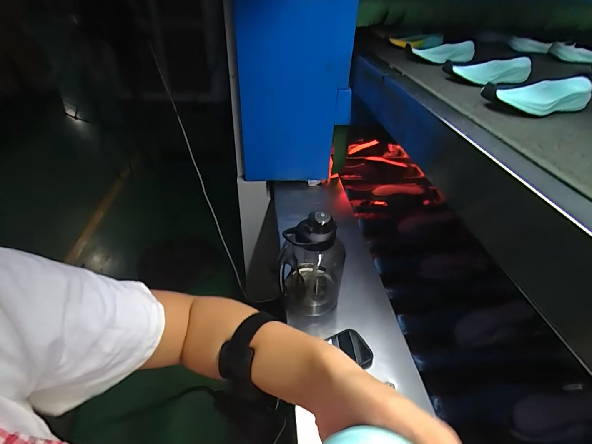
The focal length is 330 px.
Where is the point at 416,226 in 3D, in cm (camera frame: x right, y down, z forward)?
(37.5, 1.4, 100.9)

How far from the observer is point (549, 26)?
3.352 feet

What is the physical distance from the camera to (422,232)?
0.979 meters

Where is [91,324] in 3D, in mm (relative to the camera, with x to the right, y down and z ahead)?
(-136, 69, 216)

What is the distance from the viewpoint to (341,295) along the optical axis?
2.322ft

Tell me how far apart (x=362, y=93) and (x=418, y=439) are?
2.882ft

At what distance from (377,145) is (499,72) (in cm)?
82.1

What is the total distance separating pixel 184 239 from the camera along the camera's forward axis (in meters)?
1.960

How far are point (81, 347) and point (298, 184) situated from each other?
95.2cm

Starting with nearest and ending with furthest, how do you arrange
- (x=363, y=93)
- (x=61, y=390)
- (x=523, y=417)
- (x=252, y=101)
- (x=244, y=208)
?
(x=61, y=390) < (x=523, y=417) < (x=363, y=93) < (x=252, y=101) < (x=244, y=208)

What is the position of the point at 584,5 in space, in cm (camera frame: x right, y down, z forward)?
(84.5, -63.3, 96.0)

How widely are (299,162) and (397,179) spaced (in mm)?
448

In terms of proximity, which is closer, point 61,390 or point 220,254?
point 61,390

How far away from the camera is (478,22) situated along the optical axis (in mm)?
1041

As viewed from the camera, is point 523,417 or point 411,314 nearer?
point 523,417

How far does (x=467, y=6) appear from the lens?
3.248ft

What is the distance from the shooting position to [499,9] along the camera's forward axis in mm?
1006

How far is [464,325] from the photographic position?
2.334 feet

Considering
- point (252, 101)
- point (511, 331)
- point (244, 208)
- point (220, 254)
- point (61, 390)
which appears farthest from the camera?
point (220, 254)

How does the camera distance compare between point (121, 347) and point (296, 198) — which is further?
point (296, 198)

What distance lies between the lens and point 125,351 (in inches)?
9.54

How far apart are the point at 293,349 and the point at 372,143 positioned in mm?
1344

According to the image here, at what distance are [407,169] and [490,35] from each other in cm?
51.3
